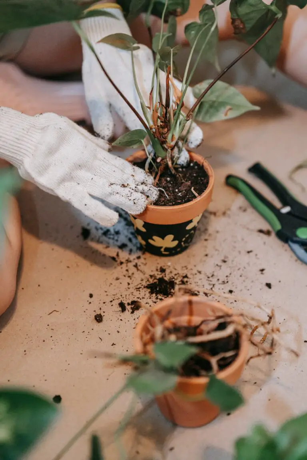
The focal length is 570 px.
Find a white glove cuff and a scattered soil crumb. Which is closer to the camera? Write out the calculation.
White glove cuff: pixel (105, 26), depth ≈ 73.6 cm
Scattered soil crumb: pixel (162, 287), depth ≈ 65.7 cm
Compare the depths: 65.7 < 73.6
Closer: scattered soil crumb
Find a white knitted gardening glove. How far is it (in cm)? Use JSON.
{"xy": [120, 76], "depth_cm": 71.7}
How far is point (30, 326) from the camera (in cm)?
63.5
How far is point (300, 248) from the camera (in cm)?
67.9
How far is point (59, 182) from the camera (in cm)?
62.9
